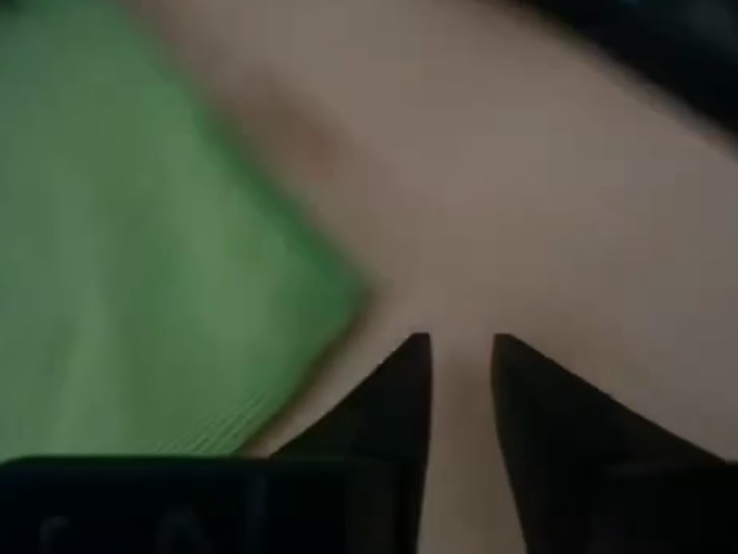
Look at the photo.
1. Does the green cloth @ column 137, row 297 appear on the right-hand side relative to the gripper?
no
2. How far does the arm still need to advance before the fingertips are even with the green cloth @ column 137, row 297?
4.0 cm
